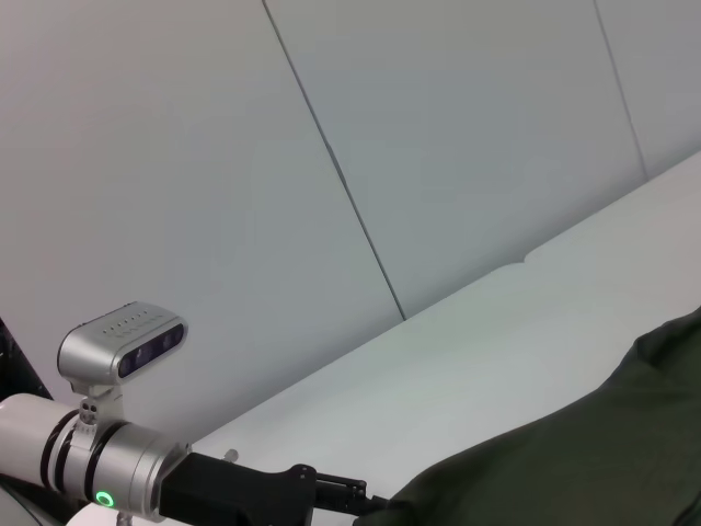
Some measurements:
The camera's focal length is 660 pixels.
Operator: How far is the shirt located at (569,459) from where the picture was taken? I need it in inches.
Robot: The camera is 18 inches from the shirt located at (569,459).
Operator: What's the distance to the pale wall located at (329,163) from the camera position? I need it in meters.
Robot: The depth is 0.77 meters.
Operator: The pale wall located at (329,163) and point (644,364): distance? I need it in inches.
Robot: 16 inches or so.
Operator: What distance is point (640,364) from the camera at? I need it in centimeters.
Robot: The camera is 51 centimeters from point (640,364).
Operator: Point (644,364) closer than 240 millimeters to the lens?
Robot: No.
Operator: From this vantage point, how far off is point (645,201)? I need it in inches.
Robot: Depth: 33 inches.
